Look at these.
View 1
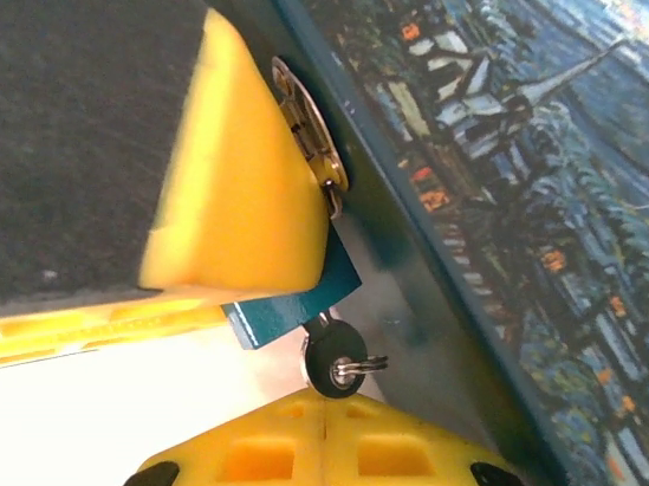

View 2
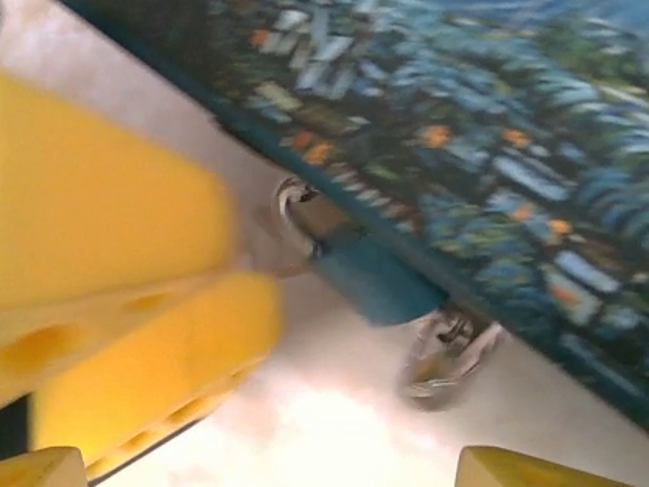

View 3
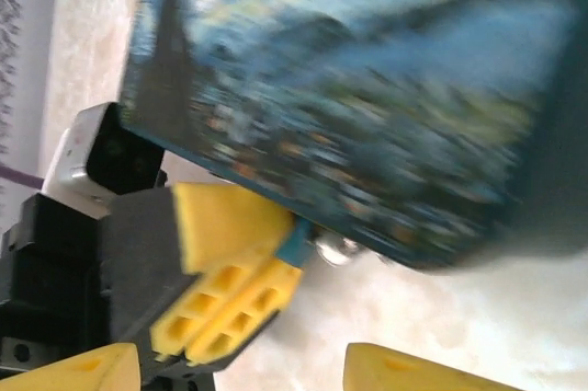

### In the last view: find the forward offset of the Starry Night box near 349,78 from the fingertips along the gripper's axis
0.033 metres

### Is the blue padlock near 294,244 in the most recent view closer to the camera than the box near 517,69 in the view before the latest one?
No

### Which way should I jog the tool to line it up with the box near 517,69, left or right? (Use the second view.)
Right

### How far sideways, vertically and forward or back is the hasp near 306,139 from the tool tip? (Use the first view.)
Left: 0.003 metres, up: 0.055 metres, forward: 0.003 metres

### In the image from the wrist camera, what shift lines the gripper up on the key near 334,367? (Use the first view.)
Right: 0.001 metres, up: 0.016 metres

